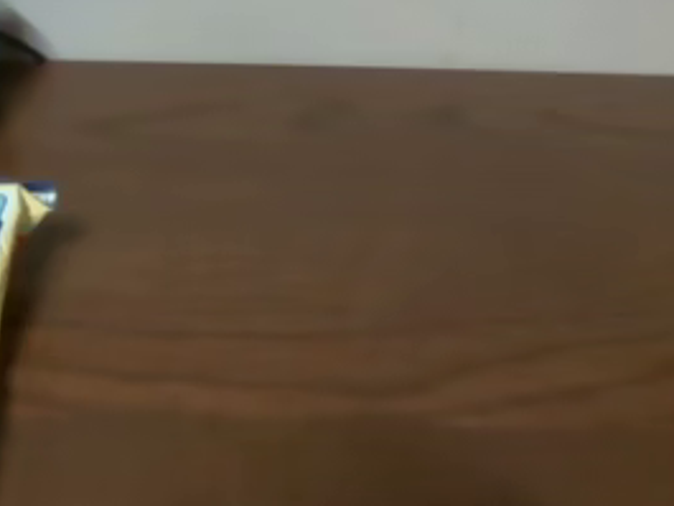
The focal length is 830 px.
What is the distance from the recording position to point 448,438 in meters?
0.321

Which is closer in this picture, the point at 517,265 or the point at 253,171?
the point at 517,265

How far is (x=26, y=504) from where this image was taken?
0.287 meters

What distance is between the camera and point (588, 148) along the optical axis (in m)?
0.521

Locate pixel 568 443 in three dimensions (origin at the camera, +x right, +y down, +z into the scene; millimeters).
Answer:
(88, 72, 322)

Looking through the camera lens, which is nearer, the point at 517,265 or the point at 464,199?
the point at 517,265

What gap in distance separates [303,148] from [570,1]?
23.6cm

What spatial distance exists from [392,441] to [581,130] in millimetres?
302

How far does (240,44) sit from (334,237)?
234 mm

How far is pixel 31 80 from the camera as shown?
0.572m

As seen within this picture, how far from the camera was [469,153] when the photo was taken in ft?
1.667

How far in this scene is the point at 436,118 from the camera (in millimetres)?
546

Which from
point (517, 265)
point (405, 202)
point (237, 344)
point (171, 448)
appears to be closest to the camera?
point (171, 448)

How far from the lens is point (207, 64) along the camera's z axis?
0.605m

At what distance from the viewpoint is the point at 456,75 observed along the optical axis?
1.996 ft

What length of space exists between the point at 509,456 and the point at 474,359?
0.053m

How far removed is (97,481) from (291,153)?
0.833 feet

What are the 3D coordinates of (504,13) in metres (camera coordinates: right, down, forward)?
(0.121, -0.173, 0.591)

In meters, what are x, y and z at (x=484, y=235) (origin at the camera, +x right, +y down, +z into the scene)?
(0.077, -0.010, 0.437)

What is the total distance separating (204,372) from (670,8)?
0.447m

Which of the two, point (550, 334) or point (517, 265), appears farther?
point (517, 265)

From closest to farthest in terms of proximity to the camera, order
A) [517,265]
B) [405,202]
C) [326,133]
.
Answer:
[517,265] < [405,202] < [326,133]

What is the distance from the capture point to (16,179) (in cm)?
46.4
